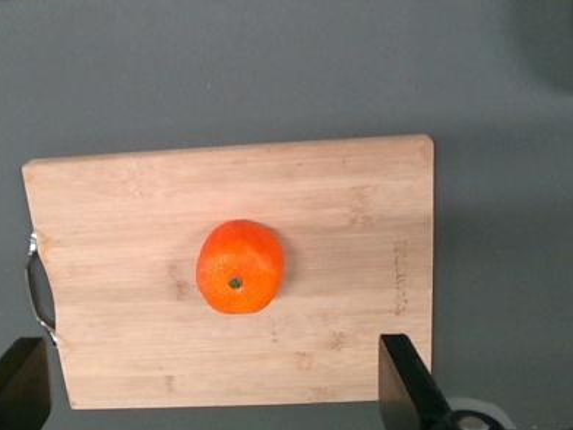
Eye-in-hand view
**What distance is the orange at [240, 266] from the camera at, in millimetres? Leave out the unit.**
417

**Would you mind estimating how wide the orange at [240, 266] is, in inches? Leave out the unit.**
2.6

